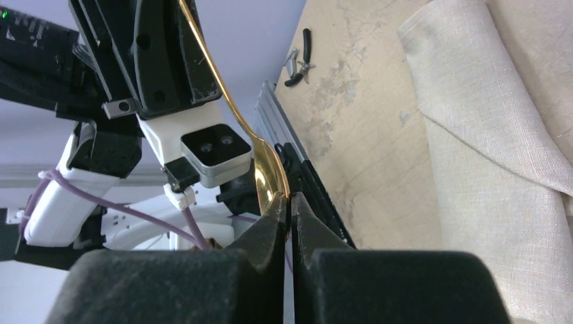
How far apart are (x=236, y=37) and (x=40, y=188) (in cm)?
42.6

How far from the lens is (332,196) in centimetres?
46.4

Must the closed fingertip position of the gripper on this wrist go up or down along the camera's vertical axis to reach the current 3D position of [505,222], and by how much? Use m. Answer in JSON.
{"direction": "down", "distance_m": 0.027}

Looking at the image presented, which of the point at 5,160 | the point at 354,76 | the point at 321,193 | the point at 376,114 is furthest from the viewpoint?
the point at 5,160

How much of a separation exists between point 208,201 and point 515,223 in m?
0.373

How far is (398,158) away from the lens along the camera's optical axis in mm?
348

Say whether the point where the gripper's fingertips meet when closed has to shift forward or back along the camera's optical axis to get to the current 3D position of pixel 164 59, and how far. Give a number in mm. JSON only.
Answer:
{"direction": "forward", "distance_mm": 27}

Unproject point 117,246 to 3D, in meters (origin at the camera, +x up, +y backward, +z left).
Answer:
(-0.121, -0.444, 0.266)

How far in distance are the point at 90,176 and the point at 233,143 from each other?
196 millimetres

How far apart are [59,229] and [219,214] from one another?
20.7 centimetres

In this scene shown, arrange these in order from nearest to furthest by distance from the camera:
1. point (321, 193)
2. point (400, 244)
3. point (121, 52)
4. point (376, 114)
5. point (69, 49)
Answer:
1. point (121, 52)
2. point (69, 49)
3. point (400, 244)
4. point (376, 114)
5. point (321, 193)

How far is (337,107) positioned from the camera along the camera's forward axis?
45.5 cm

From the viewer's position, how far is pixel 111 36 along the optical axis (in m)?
0.174

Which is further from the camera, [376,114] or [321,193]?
[321,193]

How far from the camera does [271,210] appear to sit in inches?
4.46

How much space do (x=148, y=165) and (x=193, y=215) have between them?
37.2cm

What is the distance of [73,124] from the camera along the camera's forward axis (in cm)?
61.6

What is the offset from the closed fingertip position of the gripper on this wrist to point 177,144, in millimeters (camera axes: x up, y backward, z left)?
(32, -66, 83)

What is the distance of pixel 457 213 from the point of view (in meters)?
0.270

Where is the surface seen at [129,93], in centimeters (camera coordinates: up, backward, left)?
(4.9, -19.4, 10.8)

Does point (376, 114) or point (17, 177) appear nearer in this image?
point (376, 114)

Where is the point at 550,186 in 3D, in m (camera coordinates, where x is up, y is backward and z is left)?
(-0.013, -0.189, -0.169)

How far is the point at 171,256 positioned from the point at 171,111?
18.1 centimetres

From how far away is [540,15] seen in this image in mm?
226

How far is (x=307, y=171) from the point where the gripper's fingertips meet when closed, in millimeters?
375

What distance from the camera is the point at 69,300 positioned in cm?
3.1

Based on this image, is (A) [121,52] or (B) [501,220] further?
(B) [501,220]
